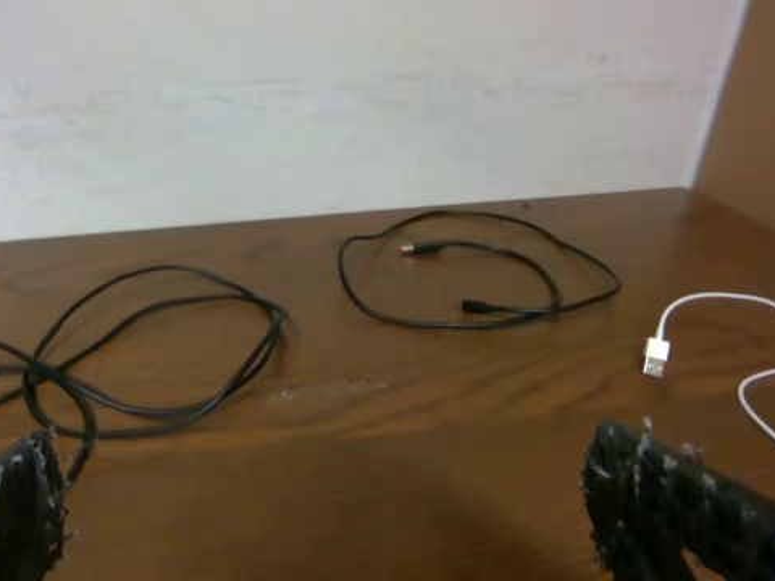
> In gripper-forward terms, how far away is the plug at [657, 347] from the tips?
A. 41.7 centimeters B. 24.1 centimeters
B
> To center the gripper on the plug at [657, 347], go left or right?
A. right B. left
A
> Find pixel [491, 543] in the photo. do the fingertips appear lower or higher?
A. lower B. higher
B
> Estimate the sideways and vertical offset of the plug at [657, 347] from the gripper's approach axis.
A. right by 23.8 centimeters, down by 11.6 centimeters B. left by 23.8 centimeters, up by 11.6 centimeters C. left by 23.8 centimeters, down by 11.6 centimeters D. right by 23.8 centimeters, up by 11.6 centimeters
A
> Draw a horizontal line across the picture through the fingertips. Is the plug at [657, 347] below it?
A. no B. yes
A
